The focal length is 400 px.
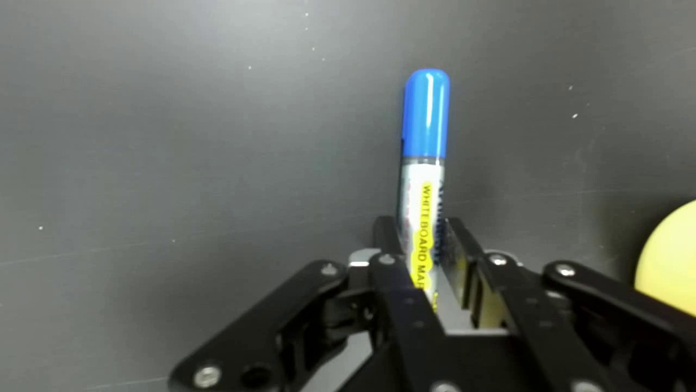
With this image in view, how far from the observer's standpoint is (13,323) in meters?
0.17

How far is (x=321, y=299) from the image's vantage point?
0.11m

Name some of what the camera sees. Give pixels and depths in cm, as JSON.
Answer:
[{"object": "white marker", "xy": [423, 185], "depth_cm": 16.7}]

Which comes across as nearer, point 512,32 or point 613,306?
point 613,306

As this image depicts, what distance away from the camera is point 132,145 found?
167 millimetres

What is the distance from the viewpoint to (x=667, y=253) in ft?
0.57

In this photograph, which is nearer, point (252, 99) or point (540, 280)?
point (540, 280)

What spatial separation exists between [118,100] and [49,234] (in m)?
0.06

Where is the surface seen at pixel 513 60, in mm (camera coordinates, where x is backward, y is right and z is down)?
(-184, 75, -63)

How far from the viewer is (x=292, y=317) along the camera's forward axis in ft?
0.32

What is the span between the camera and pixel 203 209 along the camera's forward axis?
0.17 meters

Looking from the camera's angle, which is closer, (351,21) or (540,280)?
(540,280)

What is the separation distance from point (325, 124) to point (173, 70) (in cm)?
6.7

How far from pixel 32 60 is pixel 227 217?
0.10 meters

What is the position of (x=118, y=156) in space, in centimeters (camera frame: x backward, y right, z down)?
(-16.6, -9.6, -1.7)

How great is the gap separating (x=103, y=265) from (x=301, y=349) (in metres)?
0.11

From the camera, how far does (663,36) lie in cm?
19.2

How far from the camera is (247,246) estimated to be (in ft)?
0.57
